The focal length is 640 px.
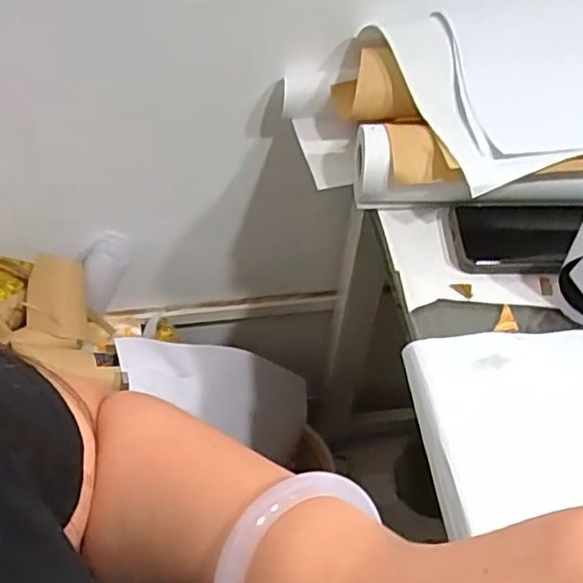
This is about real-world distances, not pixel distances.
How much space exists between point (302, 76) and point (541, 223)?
11.21 inches

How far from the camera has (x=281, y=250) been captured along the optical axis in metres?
0.911

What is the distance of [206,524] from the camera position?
25.7 centimetres

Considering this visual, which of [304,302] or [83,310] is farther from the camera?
[304,302]

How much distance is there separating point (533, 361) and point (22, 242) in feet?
2.019

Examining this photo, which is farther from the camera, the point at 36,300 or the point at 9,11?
the point at 36,300

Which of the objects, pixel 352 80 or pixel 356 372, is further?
pixel 356 372

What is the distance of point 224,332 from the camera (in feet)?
3.316

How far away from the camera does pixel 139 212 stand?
32.53 inches

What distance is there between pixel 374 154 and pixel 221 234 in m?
0.328

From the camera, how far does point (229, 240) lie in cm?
89.0

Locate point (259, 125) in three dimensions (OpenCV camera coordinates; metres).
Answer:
(-0.038, -0.178, 0.735)

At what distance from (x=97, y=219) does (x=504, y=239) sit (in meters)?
0.479

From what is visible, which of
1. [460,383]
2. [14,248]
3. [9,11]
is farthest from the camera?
[14,248]

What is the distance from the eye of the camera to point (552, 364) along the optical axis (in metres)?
0.527

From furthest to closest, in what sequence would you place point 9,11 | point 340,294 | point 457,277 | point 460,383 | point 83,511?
point 340,294, point 457,277, point 460,383, point 9,11, point 83,511

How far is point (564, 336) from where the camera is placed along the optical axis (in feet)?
1.789

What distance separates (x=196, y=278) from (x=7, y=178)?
30.7cm

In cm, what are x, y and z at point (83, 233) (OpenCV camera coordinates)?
(-26.7, -7.1, 81.7)

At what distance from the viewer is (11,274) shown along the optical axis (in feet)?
2.759

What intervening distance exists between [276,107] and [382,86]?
12.5cm

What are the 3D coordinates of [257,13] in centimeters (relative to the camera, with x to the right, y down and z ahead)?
(-3.6, -26.1, 65.4)

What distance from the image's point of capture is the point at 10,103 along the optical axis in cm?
57.9
